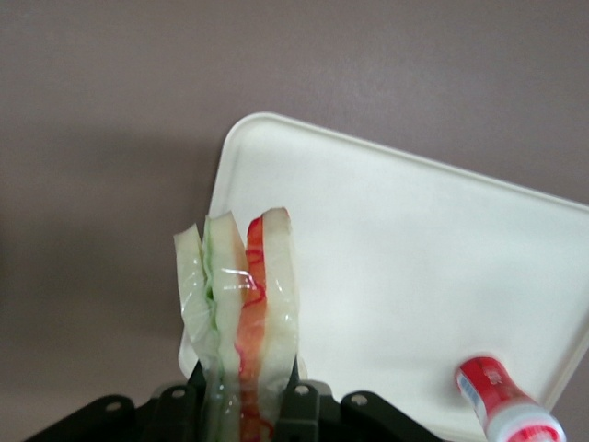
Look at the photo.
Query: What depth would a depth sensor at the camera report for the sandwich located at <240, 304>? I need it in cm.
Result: 14.1cm
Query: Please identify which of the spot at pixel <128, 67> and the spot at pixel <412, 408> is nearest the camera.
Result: The spot at pixel <128, 67>
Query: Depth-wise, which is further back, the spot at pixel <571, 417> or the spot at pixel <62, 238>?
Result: The spot at pixel <571, 417>
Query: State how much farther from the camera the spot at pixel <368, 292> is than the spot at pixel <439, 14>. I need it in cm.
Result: 5.7cm
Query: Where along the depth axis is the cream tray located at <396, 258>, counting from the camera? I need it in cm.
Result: 32.8cm
